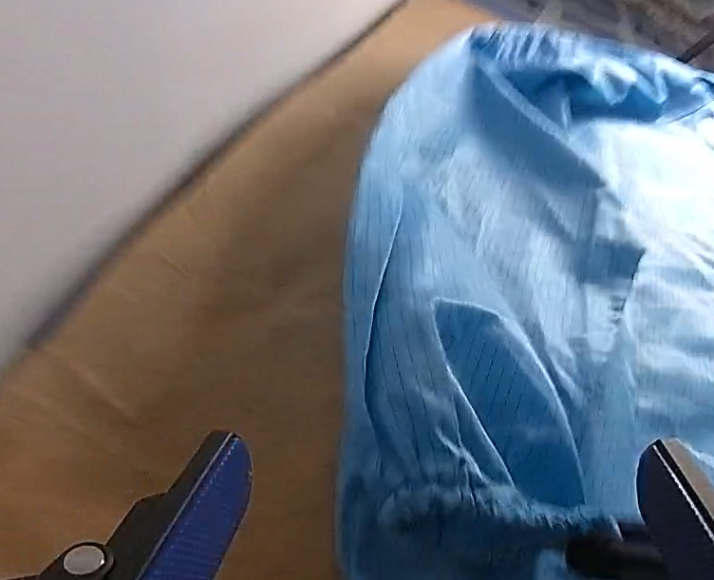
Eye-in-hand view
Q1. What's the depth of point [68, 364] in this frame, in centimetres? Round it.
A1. Point [68, 364] sits about 23 cm away.

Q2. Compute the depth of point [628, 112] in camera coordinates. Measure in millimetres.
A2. 569 mm or so.

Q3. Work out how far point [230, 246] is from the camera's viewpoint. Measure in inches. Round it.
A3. The camera is 12 in from point [230, 246].

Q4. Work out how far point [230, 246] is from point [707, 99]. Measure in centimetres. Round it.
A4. Approximately 63 cm.

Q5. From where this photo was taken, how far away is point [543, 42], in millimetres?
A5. 544 mm from the camera.

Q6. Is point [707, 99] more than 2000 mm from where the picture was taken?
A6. No.

